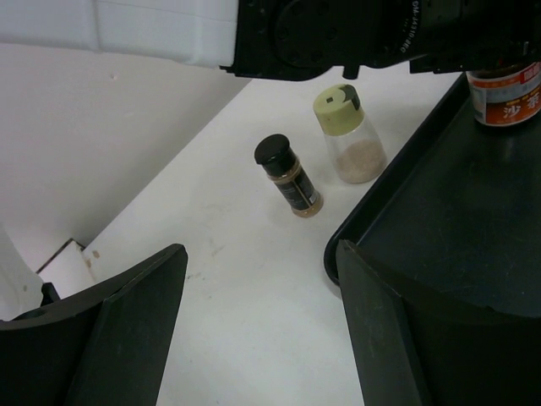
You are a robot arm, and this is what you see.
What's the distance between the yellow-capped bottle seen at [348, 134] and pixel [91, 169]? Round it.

Around 0.52 m.

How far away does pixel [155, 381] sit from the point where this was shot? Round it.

Approximately 0.11 m.

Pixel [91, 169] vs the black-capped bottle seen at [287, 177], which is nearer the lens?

The black-capped bottle seen at [287, 177], by the look of it.

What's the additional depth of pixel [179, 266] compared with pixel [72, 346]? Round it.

Roughly 0.07 m.

